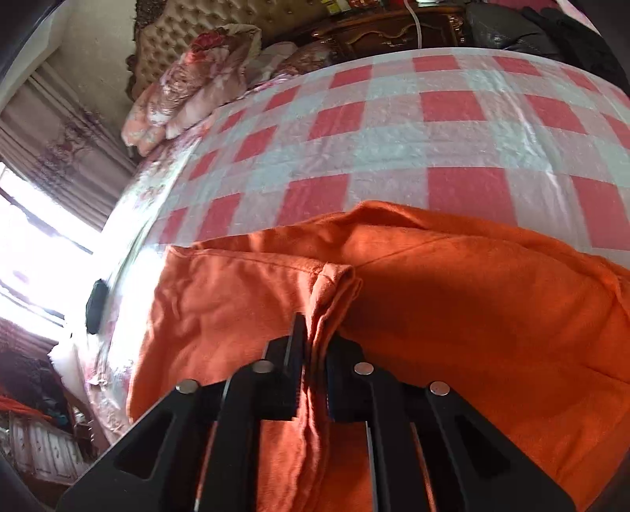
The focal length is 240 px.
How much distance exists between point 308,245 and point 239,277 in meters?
0.05

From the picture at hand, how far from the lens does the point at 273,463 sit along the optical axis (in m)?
0.10

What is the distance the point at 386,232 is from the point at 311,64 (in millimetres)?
987

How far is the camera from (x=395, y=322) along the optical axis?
102 millimetres

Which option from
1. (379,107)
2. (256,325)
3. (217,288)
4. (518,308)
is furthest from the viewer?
(379,107)

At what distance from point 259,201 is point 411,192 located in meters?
0.13

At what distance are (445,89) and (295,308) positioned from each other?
242mm

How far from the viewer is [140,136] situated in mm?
1246

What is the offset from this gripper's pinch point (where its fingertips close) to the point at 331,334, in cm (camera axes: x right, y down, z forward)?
(0.5, -0.7, -3.5)

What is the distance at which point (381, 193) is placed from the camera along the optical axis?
0.508ft

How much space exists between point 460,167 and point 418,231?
0.248 ft

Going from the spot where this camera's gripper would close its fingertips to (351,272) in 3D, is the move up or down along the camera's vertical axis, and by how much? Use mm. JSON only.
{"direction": "up", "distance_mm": 32}

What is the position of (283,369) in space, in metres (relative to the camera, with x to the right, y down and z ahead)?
(-0.011, 0.036, 0.075)

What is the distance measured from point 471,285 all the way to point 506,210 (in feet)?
0.23

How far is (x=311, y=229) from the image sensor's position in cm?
14.4

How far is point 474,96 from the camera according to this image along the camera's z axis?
14.8 cm

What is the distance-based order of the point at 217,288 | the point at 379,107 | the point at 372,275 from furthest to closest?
1. the point at 379,107
2. the point at 217,288
3. the point at 372,275

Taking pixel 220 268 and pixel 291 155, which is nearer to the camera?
pixel 220 268

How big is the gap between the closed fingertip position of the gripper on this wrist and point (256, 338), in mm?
39

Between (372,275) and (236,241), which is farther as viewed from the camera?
(236,241)

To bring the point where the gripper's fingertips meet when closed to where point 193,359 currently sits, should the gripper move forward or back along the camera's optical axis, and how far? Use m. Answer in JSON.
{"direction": "forward", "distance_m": 0.027}

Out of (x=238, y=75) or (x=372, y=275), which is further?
(x=238, y=75)

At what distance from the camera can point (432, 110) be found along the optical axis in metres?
0.16

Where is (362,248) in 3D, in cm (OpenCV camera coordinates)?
(2.3, -0.7, 12.1)

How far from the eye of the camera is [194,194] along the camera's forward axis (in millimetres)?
298

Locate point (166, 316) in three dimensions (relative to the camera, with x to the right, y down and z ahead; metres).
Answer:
(-0.133, 0.049, 0.181)

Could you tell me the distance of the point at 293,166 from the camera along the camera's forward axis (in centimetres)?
21.1
